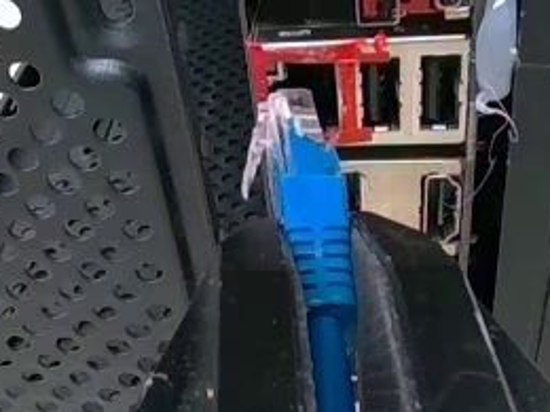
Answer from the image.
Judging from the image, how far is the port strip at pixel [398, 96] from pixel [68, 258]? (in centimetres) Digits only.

6.5

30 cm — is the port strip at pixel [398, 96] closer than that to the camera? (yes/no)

yes

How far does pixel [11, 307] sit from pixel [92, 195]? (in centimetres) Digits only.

3.8

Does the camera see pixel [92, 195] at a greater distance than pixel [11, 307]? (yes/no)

no

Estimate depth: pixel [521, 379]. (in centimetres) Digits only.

7.0

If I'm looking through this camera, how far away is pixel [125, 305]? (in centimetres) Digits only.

15.7

